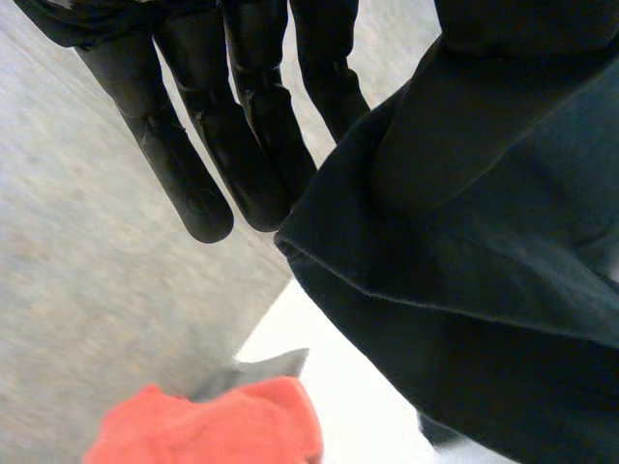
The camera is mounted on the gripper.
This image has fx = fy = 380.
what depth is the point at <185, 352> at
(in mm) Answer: Depth: 705 millimetres.
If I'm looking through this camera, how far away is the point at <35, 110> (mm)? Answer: 604 millimetres or so.
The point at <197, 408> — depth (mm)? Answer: The camera is 500 millimetres from the point at <197, 408>.
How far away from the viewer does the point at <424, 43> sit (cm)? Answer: About 95.7 centimetres from the camera.
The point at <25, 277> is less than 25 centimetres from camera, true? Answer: no
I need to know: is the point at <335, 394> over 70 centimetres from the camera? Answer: no
